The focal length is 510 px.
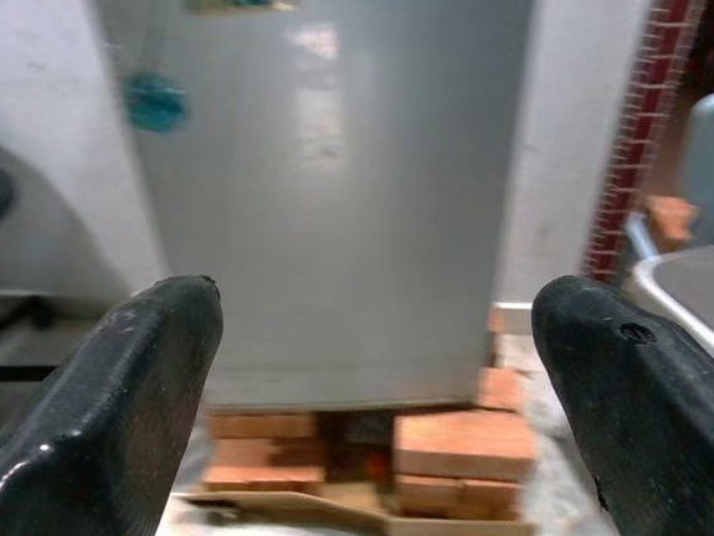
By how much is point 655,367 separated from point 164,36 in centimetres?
53.7

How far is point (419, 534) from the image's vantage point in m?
0.824

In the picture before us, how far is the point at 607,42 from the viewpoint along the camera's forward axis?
894mm

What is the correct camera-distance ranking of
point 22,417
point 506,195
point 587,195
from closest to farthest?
point 22,417, point 506,195, point 587,195

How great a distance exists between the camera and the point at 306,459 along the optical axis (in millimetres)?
898

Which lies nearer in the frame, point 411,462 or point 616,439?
point 616,439

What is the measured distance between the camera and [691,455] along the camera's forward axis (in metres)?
0.061

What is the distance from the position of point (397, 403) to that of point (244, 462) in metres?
0.308

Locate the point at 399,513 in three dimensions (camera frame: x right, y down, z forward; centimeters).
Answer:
(7.0, 41.1, 84.6)

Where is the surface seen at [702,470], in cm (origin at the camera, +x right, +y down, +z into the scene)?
(4.0, 2.4, 6.0)

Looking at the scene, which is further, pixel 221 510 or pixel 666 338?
pixel 221 510

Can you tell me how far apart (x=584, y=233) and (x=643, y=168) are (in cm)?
17.4

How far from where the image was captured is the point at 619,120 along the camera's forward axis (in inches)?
37.51

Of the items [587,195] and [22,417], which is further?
[587,195]

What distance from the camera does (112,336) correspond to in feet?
0.226

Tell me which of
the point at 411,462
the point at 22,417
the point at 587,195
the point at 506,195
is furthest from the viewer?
the point at 587,195

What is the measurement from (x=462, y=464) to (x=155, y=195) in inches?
23.41

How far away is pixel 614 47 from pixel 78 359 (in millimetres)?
1041

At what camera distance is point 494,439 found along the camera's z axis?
2.592 feet

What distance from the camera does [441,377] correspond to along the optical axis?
2.597 feet

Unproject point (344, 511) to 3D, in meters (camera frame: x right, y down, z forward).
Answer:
(-0.021, 0.408, 0.843)

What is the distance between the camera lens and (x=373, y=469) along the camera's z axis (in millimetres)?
945
